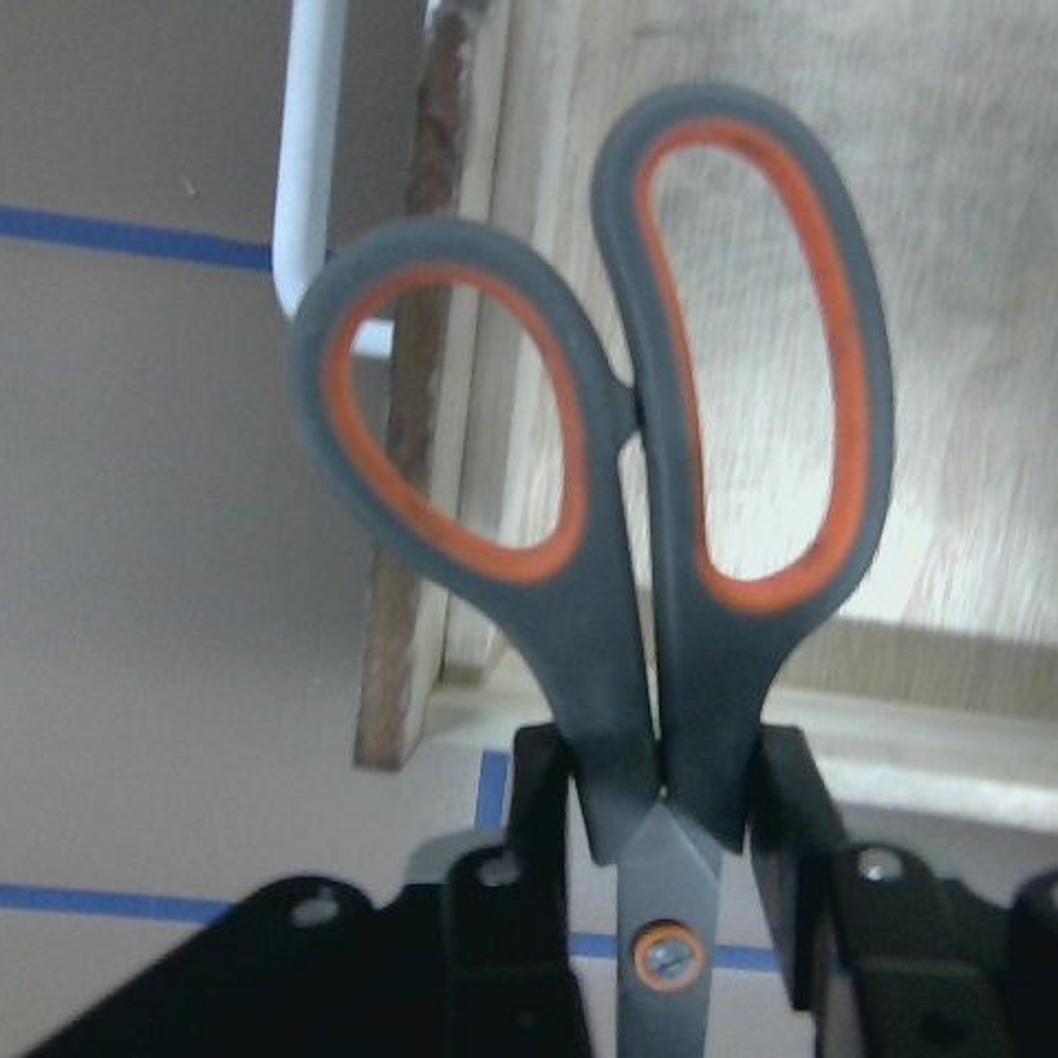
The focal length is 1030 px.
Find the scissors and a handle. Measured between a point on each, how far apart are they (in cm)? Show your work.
Scissors: pixel (664, 794), depth ≈ 15.3 cm
Handle: pixel (728, 629), depth ≈ 14.4 cm
Gap across the image ≈ 2.7 cm
Depth gap = 15.3 - 14.4 = 0.9 cm
Total distance = √(gap across the image² + depth gap²) = √(2.7² + 0.9²) = 2.8 cm
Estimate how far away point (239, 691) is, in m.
0.387
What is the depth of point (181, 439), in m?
0.371
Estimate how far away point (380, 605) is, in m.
0.215
